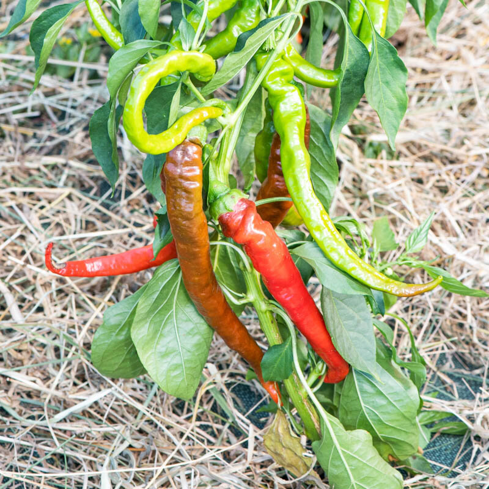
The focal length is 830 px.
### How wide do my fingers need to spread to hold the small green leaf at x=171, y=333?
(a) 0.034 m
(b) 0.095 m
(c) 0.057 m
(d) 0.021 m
c

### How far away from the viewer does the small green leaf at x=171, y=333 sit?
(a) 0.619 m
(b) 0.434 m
a

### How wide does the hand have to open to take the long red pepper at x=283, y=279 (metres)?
0.024 m

